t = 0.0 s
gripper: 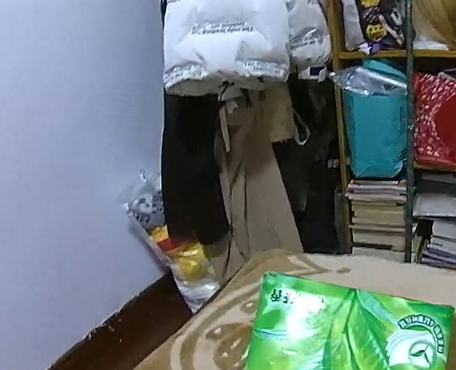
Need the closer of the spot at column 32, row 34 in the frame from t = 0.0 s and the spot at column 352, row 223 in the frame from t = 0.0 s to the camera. spot at column 32, row 34 in the frame from t = 0.0 s
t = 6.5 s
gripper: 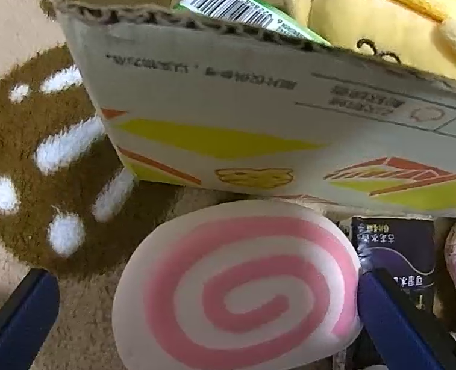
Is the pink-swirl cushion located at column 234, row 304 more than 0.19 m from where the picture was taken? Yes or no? No.
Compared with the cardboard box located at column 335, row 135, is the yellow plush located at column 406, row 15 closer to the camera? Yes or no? No.
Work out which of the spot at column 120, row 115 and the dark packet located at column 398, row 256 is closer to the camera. spot at column 120, row 115
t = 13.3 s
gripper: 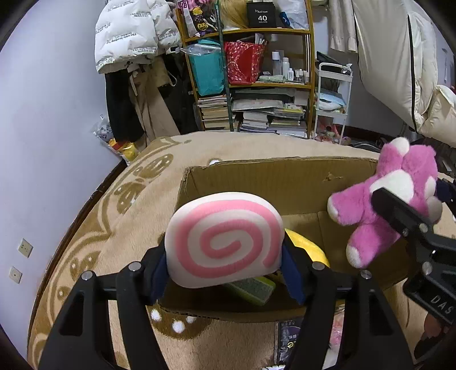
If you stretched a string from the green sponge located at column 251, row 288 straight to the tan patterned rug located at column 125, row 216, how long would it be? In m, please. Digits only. 0.260
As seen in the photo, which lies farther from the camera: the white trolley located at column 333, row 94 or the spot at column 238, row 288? white trolley located at column 333, row 94
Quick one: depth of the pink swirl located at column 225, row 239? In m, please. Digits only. 0.094
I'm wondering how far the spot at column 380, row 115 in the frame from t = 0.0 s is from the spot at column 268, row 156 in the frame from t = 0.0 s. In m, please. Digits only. 0.352
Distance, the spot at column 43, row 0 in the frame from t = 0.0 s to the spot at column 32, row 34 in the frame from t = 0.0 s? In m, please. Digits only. 0.109
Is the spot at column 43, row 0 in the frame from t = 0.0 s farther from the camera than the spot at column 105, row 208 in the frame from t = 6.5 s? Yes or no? Yes.
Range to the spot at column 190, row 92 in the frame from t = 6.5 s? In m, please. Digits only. 0.076
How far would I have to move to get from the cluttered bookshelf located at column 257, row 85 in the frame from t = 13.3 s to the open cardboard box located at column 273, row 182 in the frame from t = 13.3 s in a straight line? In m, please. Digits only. 0.860
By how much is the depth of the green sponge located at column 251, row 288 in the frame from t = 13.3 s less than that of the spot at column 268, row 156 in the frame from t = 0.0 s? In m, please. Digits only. 1.084
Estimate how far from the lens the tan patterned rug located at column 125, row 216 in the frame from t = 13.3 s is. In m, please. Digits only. 0.290
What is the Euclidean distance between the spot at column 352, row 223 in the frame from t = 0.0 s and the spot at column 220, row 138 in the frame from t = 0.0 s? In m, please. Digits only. 0.479
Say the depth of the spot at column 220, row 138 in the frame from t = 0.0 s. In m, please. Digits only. 1.185
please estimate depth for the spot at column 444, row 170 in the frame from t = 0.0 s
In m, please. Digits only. 1.089
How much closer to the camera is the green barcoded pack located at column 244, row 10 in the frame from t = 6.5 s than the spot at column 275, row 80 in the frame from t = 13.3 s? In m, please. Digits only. 0.707
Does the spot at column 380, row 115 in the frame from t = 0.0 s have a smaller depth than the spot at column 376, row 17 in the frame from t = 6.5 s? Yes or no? No.
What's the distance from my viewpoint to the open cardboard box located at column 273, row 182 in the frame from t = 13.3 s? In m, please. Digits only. 0.201
